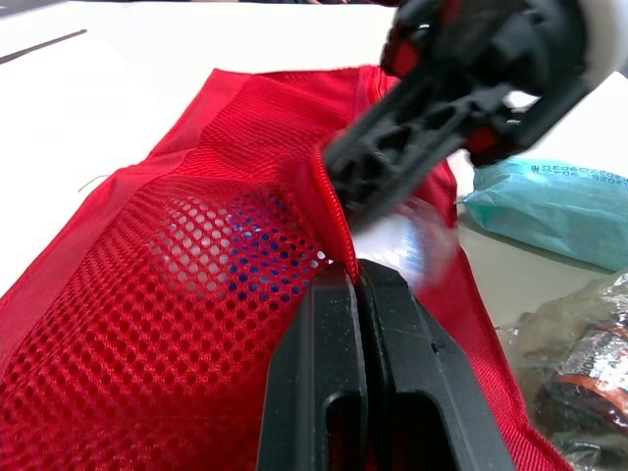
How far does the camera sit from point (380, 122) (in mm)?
115

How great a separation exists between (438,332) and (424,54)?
9.6cm

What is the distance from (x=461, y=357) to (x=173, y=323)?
3.01 inches

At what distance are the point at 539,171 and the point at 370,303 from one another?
0.702ft

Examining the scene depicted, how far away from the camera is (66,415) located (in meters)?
0.097

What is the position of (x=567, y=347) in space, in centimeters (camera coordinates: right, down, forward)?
(9.8, 4.2, 15.0)

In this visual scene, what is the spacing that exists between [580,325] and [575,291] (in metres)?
0.028

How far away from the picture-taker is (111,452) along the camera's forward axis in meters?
0.090

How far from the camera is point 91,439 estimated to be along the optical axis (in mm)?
94

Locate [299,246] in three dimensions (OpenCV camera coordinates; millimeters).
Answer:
(-5, 2, 113)

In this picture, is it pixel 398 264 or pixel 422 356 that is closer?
pixel 422 356

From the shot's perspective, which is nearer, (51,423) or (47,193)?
(51,423)

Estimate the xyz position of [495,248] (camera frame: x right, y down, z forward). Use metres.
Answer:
(0.096, 0.005, 0.208)

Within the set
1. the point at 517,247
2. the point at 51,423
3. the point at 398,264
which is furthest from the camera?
the point at 517,247

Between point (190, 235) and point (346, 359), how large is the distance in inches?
3.35

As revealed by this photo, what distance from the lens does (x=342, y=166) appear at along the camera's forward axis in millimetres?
117

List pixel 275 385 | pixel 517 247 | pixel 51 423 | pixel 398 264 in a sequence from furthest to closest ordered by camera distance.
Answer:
pixel 517 247 > pixel 398 264 > pixel 51 423 > pixel 275 385

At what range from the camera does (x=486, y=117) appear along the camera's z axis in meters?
0.117

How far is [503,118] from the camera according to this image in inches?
4.75

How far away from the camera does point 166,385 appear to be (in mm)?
95

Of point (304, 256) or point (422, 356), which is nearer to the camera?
point (422, 356)

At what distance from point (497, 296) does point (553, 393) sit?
1.90 inches

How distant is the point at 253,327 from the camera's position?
4.00 inches
